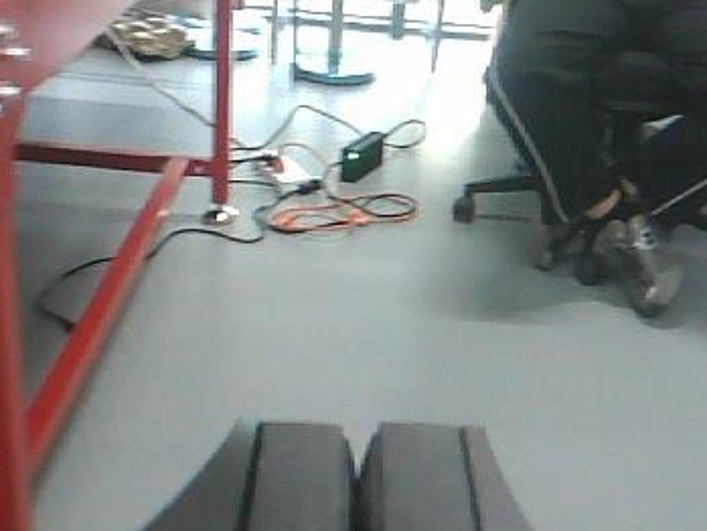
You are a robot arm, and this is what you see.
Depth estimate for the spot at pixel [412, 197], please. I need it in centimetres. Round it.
Around 243 centimetres

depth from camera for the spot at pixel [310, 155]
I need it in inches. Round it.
Around 103 inches

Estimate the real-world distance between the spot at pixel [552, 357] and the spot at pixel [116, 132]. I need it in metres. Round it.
Around 1.41 metres

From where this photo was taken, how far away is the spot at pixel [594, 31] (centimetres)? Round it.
Around 189 centimetres

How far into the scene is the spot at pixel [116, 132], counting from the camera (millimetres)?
Around 2674 millimetres

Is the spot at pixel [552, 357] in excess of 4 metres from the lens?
No

